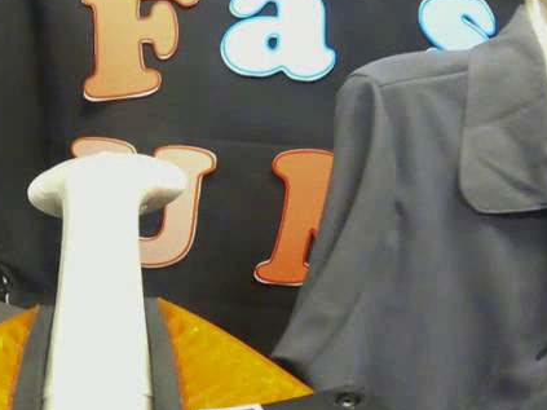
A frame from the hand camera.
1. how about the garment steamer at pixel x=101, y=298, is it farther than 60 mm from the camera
Yes
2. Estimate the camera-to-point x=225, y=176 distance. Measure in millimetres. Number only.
890
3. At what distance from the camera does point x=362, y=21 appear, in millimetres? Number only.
867
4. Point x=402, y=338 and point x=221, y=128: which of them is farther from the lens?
point x=221, y=128
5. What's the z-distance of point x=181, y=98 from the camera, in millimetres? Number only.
894
